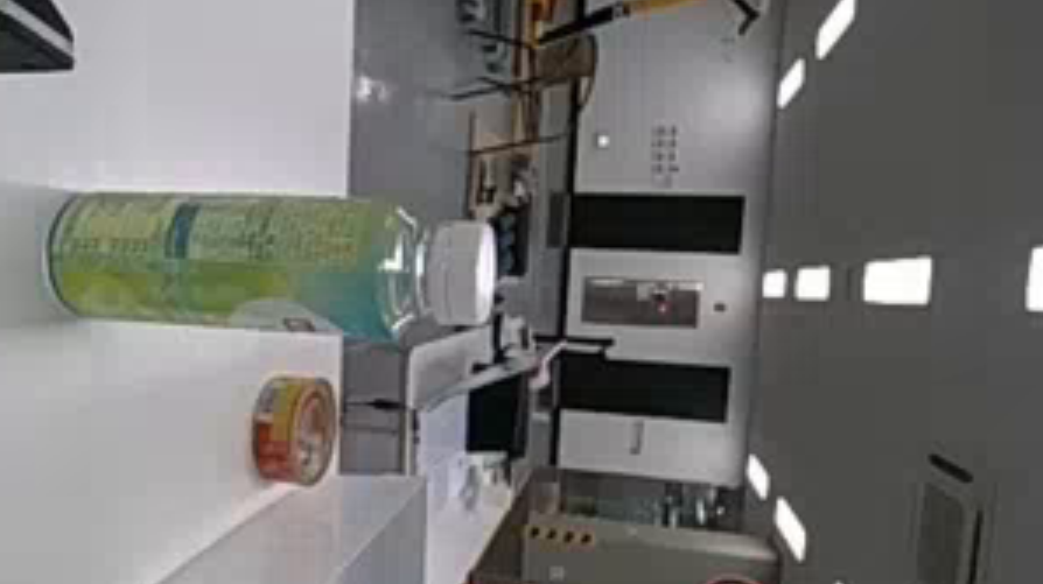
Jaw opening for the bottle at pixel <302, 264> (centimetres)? 5.2
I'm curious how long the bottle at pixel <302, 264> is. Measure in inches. 7.3
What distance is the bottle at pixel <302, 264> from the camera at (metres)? 0.285
